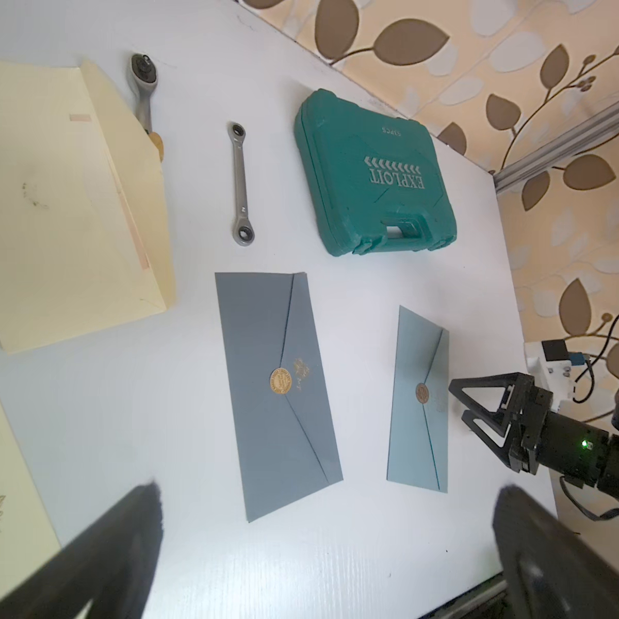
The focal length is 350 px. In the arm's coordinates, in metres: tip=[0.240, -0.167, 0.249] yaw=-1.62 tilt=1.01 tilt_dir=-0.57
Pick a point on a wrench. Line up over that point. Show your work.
Wrench: at (242, 226)
Where the gripper would land: (140, 468)
Gap right in the picture: about 0.059 m
Gap up in the picture: about 0.221 m
Picture right, in the arm's axes = (cos(yaw), sin(yaw)) = (cos(-1.62), sin(-1.62)) = (-0.049, -0.999)
Picture up, in the arm's axes = (-sin(yaw), cos(yaw)) = (0.999, -0.049)
Move = gap right * picture right + gap up * picture up = 0.059 * (-0.049, -0.999) + 0.221 * (0.999, -0.049) = (0.218, -0.070) m
Goal = tip + move = (0.240, -0.167) + (0.218, -0.070) = (0.458, -0.237) m
Length of the move = sqrt(0.218^2 + (-0.070)^2) = 0.229 m
Lined up already (within 0.02 m)? 0.229 >= 0.02, so no
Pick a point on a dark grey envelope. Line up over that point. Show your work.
Dark grey envelope: at (283, 426)
Where the gripper would land: (140, 468)
Gap right in the picture: about 0.125 m
Gap up in the picture: about 0.031 m
Picture right, in the arm's axes = (cos(yaw), sin(yaw)) = (cos(-1.62), sin(-1.62)) = (-0.049, -0.999)
Picture up, in the arm's axes = (-sin(yaw), cos(yaw)) = (0.999, -0.049)
Move = gap right * picture right + gap up * picture up = 0.125 * (-0.049, -0.999) + 0.031 * (0.999, -0.049) = (0.025, -0.126) m
Goal = tip + move = (0.240, -0.167) + (0.025, -0.126) = (0.265, -0.293) m
Length of the move = sqrt(0.025^2 + (-0.126)^2) = 0.128 m
Lined up already (within 0.02 m)? 0.128 >= 0.02, so no
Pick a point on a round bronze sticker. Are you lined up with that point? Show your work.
Round bronze sticker: at (280, 381)
Where the gripper would land: (140, 468)
Gap right in the picture: about 0.118 m
Gap up in the picture: about 0.073 m
Picture right, in the arm's axes = (cos(yaw), sin(yaw)) = (cos(-1.62), sin(-1.62)) = (-0.049, -0.999)
Picture up, in the arm's axes = (-sin(yaw), cos(yaw)) = (0.999, -0.049)
Move = gap right * picture right + gap up * picture up = 0.118 * (-0.049, -0.999) + 0.073 * (0.999, -0.049) = (0.067, -0.121) m
Goal = tip + move = (0.240, -0.167) + (0.067, -0.121) = (0.307, -0.288) m
Length of the move = sqrt(0.067^2 + (-0.121)^2) = 0.138 m
Lined up (within 0.02 m)? 0.138 >= 0.02, so no
